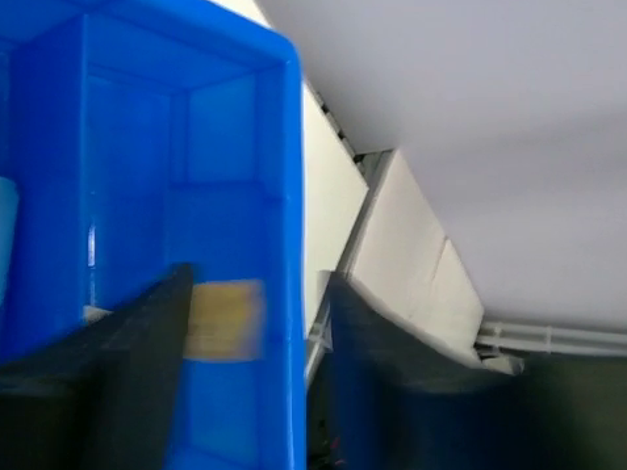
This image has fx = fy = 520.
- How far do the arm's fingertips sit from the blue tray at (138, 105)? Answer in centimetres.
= 14.2
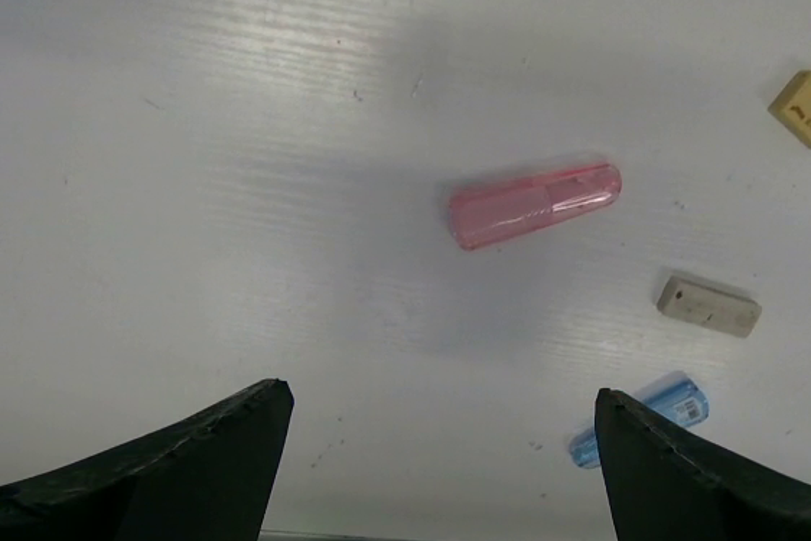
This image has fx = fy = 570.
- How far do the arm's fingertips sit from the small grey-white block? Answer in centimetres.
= 20.0
